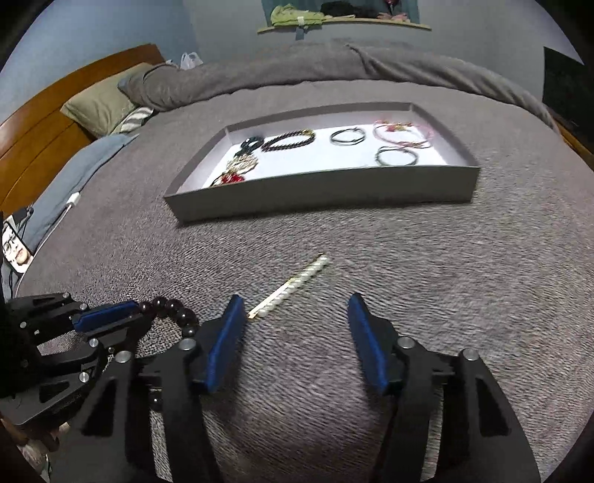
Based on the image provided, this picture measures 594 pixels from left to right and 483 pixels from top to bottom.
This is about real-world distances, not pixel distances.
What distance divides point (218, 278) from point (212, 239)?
0.044 meters

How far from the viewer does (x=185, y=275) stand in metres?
0.166

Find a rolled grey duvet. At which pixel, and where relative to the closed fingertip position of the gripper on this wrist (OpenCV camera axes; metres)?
(297, 74), offset (0.010, -0.574, 0.453)

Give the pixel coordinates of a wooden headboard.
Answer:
[41, 123]

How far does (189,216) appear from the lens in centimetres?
20.8

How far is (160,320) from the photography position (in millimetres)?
139

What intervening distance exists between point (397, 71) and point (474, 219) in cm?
61.9

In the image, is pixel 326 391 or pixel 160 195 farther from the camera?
pixel 160 195

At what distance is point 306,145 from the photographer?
27.6cm

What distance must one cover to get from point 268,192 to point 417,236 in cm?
11.8

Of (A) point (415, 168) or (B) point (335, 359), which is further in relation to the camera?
(A) point (415, 168)

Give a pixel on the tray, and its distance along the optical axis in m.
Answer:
(323, 188), 0.170 m

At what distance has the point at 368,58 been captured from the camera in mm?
490

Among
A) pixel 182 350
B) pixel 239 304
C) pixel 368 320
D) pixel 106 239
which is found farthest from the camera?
pixel 106 239

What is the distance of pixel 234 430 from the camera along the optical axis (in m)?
0.087

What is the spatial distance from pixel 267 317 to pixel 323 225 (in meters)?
0.081

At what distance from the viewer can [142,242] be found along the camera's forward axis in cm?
21.1

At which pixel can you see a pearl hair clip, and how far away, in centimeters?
(290, 286), 13.7 centimeters

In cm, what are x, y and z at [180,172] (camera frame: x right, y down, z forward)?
(-12.8, -8.0, 22.6)

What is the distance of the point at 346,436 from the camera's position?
79 mm

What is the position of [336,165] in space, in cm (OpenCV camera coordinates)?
(4.5, -8.3, 23.0)
